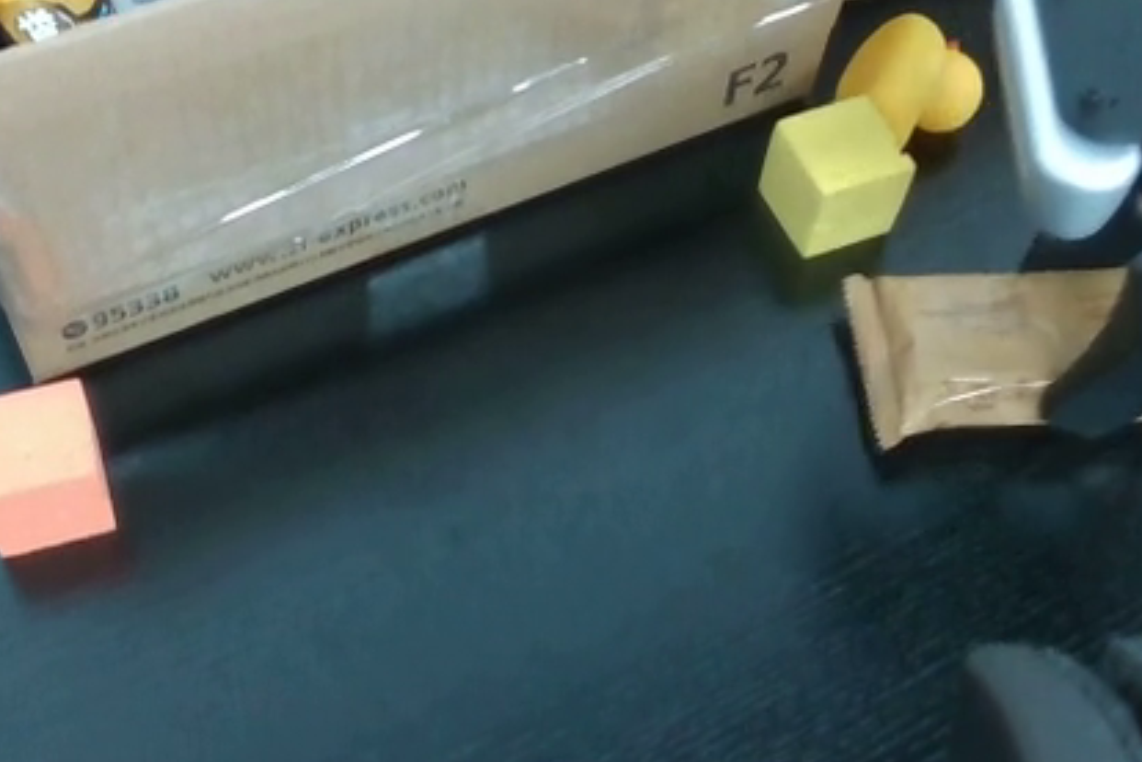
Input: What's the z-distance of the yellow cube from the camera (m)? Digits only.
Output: 0.580
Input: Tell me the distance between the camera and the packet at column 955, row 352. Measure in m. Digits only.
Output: 0.564
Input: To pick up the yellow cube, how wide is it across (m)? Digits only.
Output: 0.050
